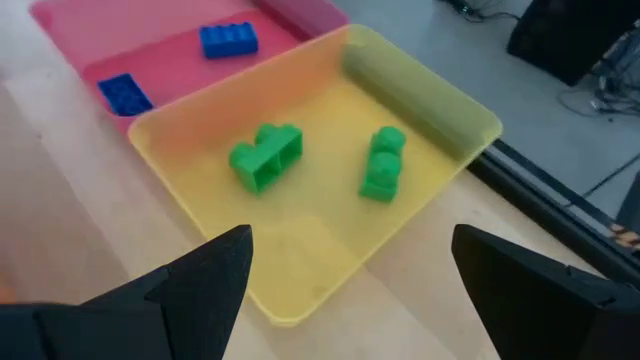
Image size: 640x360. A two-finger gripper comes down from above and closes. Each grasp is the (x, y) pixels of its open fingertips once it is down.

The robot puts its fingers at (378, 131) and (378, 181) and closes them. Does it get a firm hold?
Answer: No

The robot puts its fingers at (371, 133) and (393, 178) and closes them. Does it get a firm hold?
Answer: No

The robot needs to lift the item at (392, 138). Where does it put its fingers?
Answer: [[354, 162], [406, 175]]

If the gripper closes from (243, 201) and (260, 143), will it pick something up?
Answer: No

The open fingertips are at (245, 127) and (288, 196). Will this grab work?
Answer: No

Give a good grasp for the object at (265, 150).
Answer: [[220, 169], [310, 148]]

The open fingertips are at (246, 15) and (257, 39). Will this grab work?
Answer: No

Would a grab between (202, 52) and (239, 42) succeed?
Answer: No

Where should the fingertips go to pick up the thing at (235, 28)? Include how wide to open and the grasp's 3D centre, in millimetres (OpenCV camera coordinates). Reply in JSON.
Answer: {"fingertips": [[193, 45], [260, 37]], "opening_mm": 79, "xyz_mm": [-112, -169, 387]}

